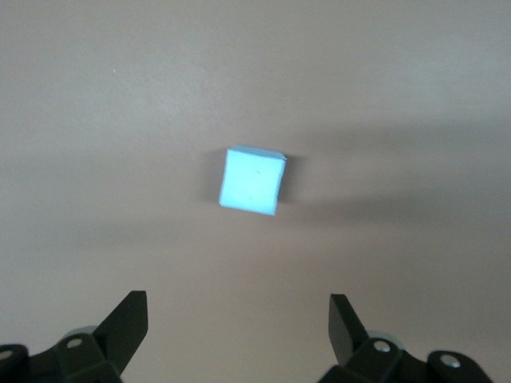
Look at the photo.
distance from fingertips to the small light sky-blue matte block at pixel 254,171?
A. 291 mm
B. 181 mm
B.
